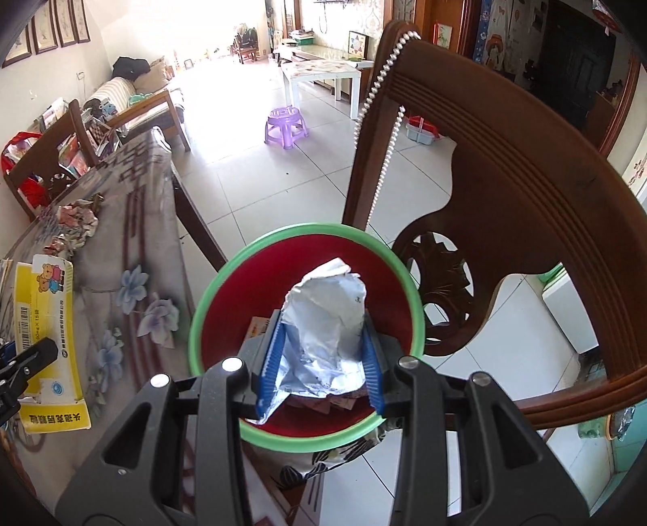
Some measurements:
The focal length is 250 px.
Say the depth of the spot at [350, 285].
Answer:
114 mm
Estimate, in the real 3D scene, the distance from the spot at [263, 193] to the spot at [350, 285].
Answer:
1360 mm
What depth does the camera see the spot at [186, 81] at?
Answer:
3054 mm
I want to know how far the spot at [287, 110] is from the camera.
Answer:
1545 mm
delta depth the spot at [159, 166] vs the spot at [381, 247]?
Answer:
123 mm
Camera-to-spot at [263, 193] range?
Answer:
1379 mm
